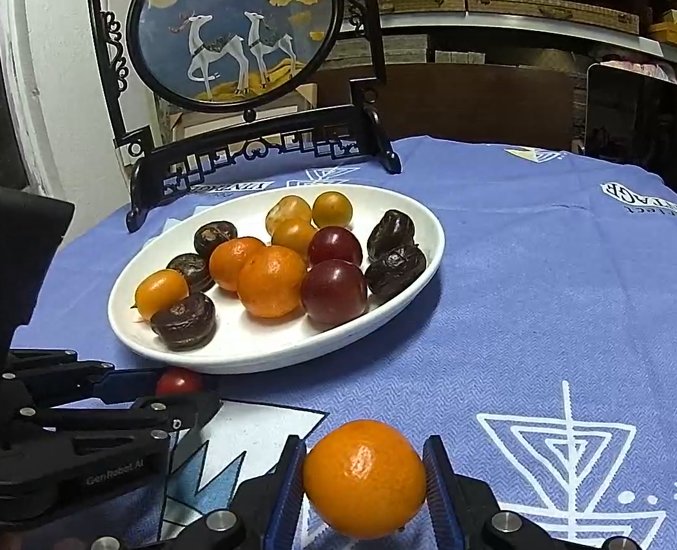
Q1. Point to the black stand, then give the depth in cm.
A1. <235, 37>, 48 cm

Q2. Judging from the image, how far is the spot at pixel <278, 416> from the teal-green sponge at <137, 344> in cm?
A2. I can't see the teal-green sponge here.

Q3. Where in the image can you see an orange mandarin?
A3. <363, 478>

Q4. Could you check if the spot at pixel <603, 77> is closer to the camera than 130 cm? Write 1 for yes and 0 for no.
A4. 1

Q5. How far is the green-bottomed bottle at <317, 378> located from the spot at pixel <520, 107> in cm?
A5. I can't find the green-bottomed bottle in this picture.

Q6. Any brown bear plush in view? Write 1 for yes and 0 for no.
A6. 0

